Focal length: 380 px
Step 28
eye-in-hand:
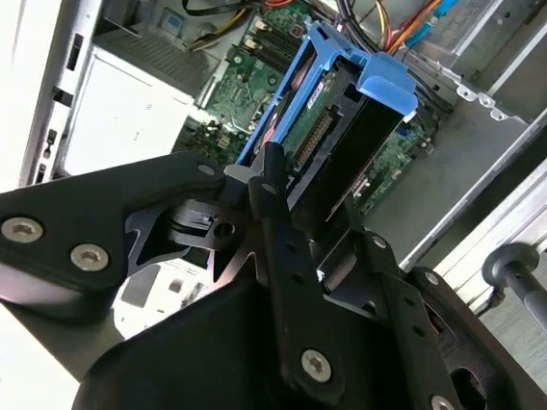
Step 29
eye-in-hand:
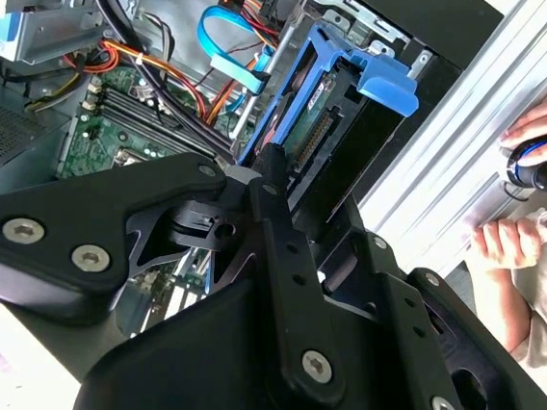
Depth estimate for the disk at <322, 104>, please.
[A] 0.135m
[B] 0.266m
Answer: A
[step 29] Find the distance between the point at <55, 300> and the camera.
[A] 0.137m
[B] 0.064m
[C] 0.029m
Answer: B
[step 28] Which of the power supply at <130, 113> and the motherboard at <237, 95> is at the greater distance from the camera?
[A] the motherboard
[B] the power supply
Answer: A
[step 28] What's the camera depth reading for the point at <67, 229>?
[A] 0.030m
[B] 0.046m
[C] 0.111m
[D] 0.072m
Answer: D
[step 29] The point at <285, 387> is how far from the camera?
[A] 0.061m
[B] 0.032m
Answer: A
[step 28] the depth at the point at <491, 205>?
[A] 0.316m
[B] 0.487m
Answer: A
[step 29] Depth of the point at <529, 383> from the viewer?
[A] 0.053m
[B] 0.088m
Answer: B
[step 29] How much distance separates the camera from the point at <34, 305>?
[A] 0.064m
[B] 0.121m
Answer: A
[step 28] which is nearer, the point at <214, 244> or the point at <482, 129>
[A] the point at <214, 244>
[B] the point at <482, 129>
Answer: A
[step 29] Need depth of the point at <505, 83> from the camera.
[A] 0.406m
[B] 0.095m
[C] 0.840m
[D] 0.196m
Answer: A
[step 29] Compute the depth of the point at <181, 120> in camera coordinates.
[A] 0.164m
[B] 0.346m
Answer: B
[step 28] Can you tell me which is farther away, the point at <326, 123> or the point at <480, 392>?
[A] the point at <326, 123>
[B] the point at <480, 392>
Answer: A
